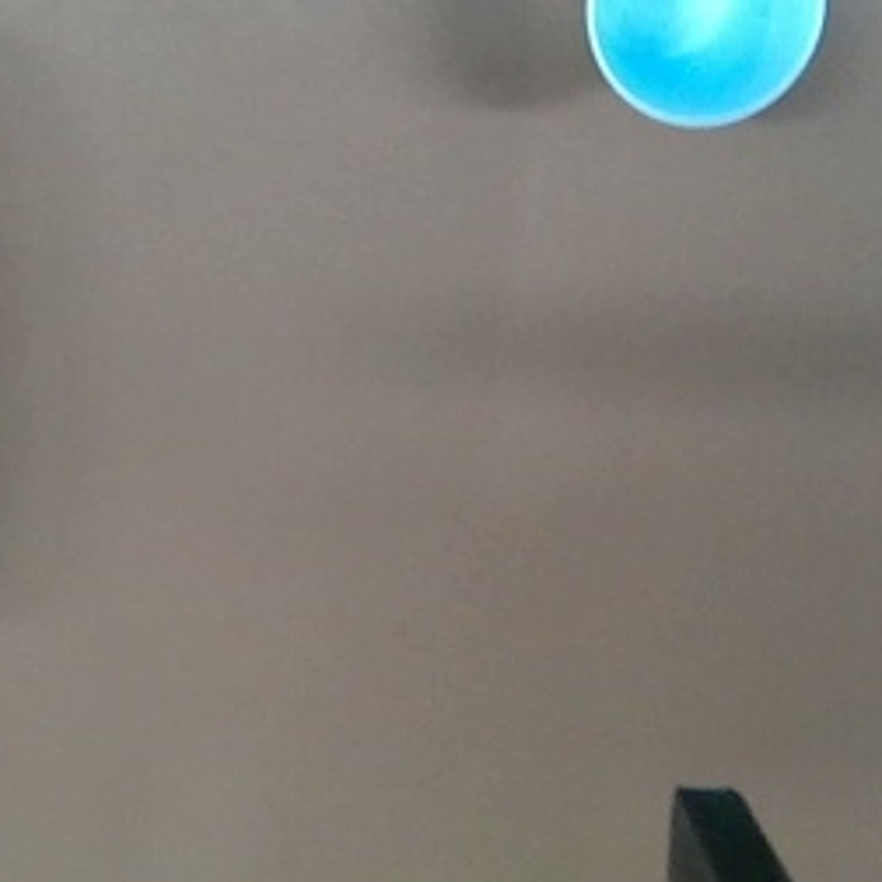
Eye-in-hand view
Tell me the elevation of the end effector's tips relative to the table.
40.4 centimeters.
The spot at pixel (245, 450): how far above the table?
0.0 centimeters.
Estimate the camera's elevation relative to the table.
54.0 centimeters.
